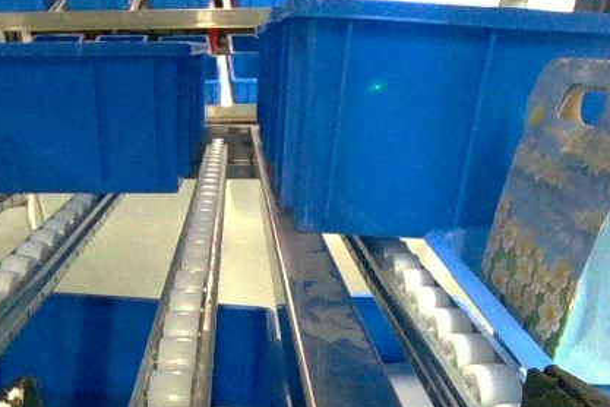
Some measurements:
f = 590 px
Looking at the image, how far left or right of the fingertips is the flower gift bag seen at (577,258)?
14.9 centimetres right

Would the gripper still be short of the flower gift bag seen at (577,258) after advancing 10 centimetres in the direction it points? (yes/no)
yes

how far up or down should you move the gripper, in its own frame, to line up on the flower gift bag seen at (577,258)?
7.0 centimetres down

